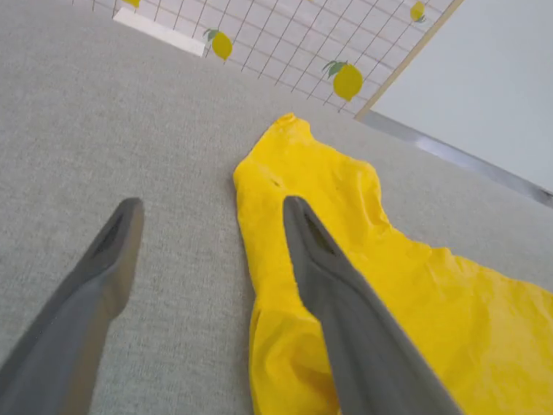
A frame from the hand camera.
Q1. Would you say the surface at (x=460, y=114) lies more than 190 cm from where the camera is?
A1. no

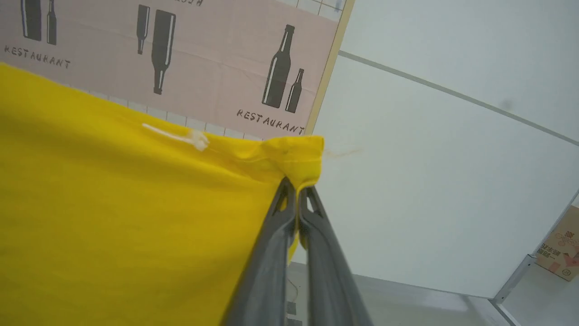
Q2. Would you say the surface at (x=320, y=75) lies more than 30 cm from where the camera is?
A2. yes

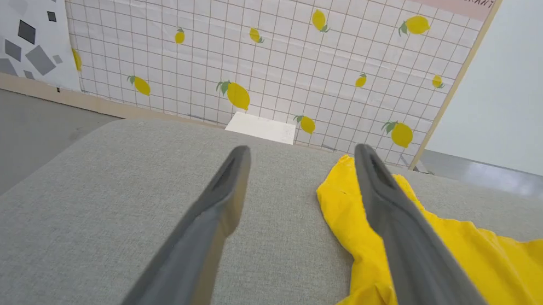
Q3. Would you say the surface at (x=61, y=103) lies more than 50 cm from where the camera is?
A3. yes

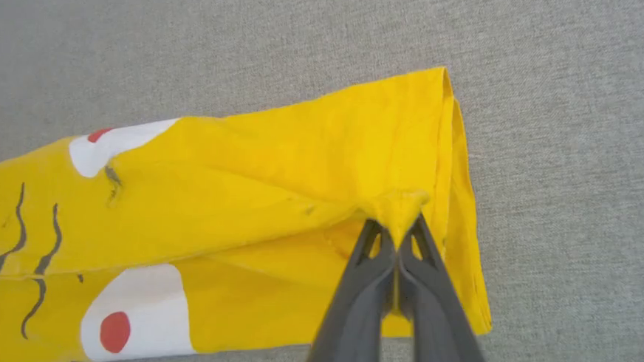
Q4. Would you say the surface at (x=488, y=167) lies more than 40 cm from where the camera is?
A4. no

